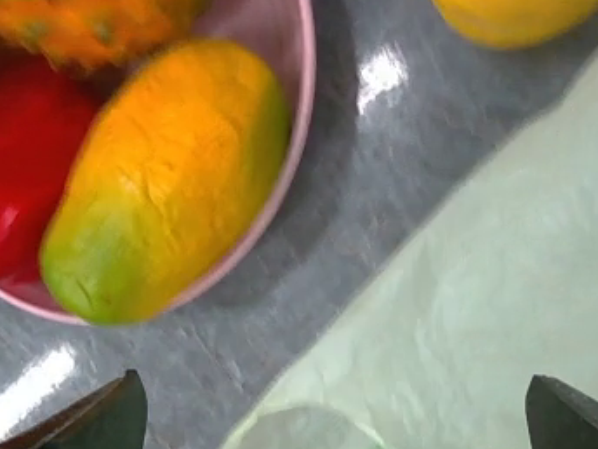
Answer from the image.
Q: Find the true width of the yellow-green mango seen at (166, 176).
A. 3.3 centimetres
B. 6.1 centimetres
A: B
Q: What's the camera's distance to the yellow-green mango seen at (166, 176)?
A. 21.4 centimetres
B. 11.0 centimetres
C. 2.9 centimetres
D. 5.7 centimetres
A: A
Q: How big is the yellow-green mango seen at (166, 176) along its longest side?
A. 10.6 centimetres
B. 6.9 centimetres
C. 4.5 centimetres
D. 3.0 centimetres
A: A
